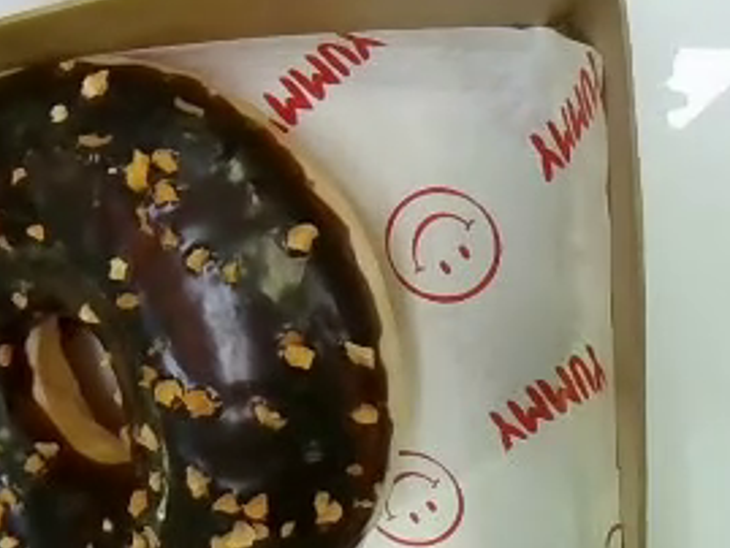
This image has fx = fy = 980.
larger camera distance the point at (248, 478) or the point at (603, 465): the point at (603, 465)
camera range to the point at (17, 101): 135 millimeters
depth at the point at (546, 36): 135 millimeters
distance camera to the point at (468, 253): 146 millimeters
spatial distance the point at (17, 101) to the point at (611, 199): 85 millimeters
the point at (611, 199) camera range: 131 millimeters
